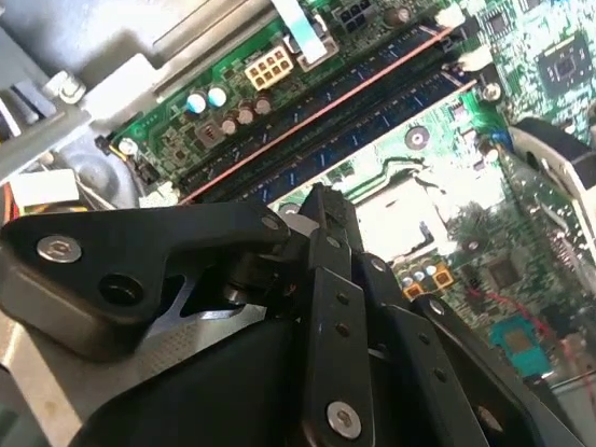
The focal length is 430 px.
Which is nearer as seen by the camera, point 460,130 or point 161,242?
point 161,242

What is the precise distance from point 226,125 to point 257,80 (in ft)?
0.078

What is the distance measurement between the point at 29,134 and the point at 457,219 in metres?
0.203

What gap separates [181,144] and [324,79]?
0.075 metres

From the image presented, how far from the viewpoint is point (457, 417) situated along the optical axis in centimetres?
7.0

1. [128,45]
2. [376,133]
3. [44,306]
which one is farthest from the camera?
[128,45]

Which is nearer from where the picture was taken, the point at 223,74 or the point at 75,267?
the point at 75,267

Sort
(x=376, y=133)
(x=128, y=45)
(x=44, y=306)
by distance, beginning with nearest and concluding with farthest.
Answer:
(x=44, y=306) → (x=376, y=133) → (x=128, y=45)

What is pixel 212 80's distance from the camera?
0.191m

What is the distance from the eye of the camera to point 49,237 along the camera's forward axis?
0.072 metres

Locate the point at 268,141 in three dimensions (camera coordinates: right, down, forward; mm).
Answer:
(-12, -33, 175)

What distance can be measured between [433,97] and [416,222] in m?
0.076

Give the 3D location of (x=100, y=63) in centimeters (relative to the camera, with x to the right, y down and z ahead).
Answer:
(-9.2, -7.5, 20.3)

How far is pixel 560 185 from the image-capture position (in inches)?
6.30

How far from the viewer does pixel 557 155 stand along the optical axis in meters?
0.147

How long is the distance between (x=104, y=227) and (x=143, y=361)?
1.01 inches

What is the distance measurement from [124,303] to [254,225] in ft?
0.140

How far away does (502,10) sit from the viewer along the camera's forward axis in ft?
0.579

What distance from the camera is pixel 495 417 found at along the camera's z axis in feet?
0.296

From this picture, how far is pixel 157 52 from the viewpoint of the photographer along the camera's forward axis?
200 millimetres

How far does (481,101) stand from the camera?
0.197 m

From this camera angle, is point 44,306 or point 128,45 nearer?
point 44,306

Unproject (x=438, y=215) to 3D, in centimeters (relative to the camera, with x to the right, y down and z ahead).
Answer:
(7.4, -0.4, 22.3)
